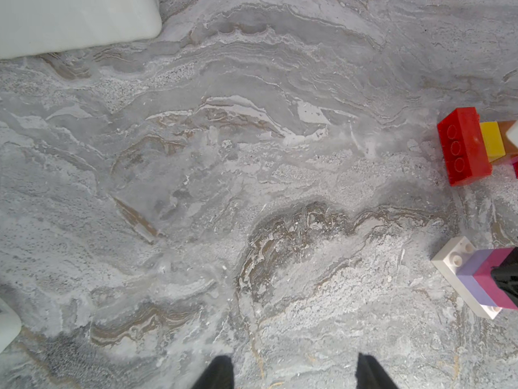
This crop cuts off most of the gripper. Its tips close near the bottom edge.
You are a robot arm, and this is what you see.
[request] By how much should the gripper move forward to bring its tips level with the lilac brick at column 479, row 257?
[reply] Looks like 5.3in.
[request] By how much should the gripper move forward to bring its tips level with the yellow brick at column 490, row 130?
[reply] Looks like 7.9in.
[request] Does the yellow brick at column 490, row 130 appear on the left or right relative to the tool tip?
[reply] Confirmed: right.
[request] Looking down from my wrist, is the lilac brick at column 479, row 257 off to my left?
[reply] No
